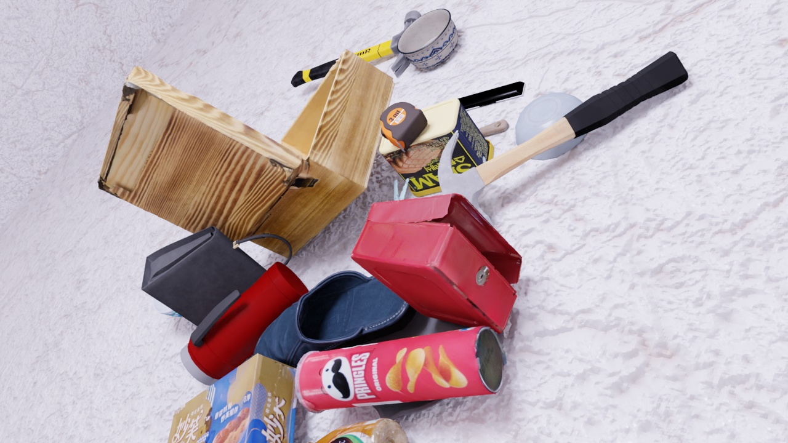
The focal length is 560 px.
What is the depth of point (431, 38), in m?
1.030
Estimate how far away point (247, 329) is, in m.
0.807
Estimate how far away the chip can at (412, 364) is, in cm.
61.8
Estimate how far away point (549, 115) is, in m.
0.753
